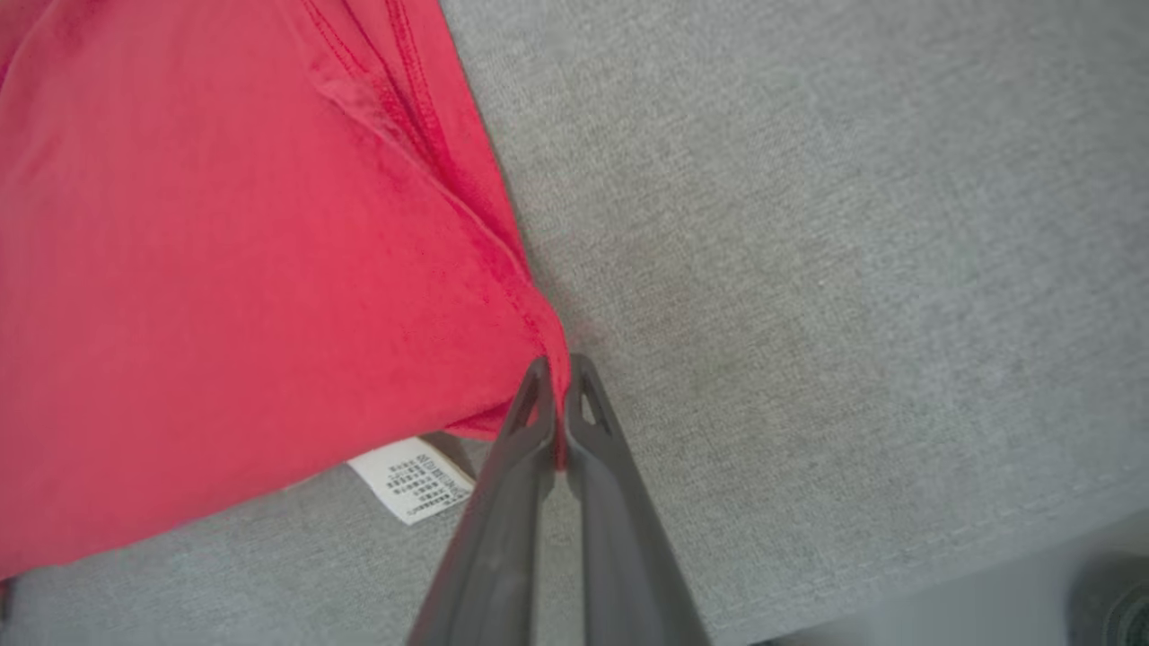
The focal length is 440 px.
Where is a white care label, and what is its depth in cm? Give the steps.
Pixel: (412, 478)
Endpoints: (374, 495), (465, 456)
Size in pixels = √((465 - 374)² + (495 - 456)²) = 99 px
True size ≈ 2.9 cm
Depth = focal length · true size / size in pixels = 440 · 2.9 / 99 = 12.9 cm
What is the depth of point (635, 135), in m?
0.122
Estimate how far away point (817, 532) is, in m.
0.109
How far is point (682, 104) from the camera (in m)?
0.120
